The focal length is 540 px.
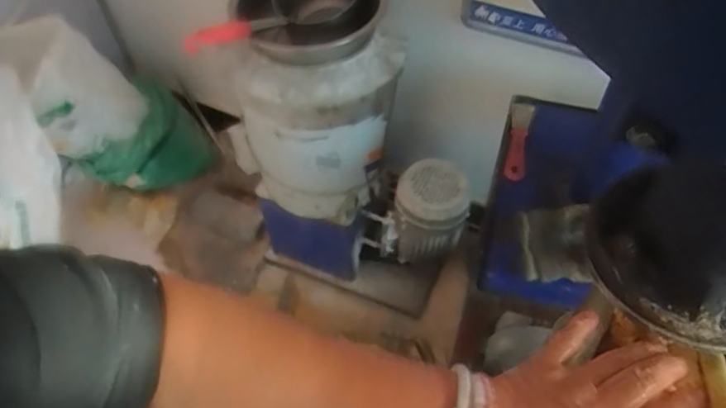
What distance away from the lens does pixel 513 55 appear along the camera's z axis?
3.811ft

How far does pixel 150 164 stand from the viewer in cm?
183.3

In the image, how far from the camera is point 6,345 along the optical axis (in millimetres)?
212

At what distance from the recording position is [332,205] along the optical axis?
1263 mm

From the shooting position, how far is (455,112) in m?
1.31

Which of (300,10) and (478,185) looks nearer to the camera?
(300,10)

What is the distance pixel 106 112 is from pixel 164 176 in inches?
15.60

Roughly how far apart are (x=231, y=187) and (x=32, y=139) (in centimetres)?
61.0

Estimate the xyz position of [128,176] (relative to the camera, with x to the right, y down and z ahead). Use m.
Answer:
(-0.767, -0.091, 1.760)

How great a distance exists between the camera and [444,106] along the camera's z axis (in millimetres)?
1299

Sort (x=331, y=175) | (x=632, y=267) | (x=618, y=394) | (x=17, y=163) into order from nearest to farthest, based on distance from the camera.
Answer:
(x=618, y=394) → (x=632, y=267) → (x=331, y=175) → (x=17, y=163)

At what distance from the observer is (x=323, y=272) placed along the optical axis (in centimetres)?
168.5

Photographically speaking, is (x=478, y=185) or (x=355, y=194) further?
(x=478, y=185)

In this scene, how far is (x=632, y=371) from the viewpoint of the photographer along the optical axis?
1.077ft

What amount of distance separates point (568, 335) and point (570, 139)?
572mm

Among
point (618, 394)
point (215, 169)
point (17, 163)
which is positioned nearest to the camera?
point (618, 394)

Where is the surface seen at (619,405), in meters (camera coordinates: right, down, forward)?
(0.149, 0.117, 0.313)

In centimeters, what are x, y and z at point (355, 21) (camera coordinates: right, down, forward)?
(-1.2, -31.9, 93.6)

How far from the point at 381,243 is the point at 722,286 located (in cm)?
112.1

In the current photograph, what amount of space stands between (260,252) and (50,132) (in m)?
0.69

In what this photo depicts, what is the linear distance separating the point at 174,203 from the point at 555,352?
1.63 m

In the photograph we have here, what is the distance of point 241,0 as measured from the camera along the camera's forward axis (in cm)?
105.8

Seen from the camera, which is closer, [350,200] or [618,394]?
[618,394]
